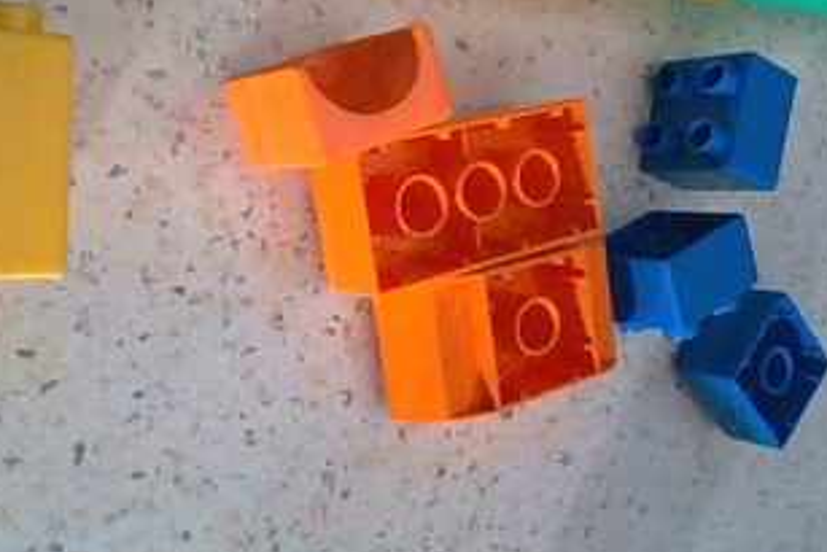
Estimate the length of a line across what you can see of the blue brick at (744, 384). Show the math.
Physical size ~ 3.7 cm
Opposite edges: (711, 418), (805, 324)
Size in pixels = sqrt((805 - 711)**2 + (418 - 324)**2) = 133 px
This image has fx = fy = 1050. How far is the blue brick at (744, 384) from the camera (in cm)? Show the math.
Depth = focal length * physical size / size in pixels = 1050 * 3.7 / 133 = 29.2 cm
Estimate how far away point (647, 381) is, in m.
0.289
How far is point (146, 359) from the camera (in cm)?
20.5
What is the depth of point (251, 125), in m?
0.210
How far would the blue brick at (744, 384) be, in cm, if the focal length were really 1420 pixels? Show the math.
Depth = focal length * physical size / size in pixels = 1420 * 3.7 / 133 = 39.5 cm
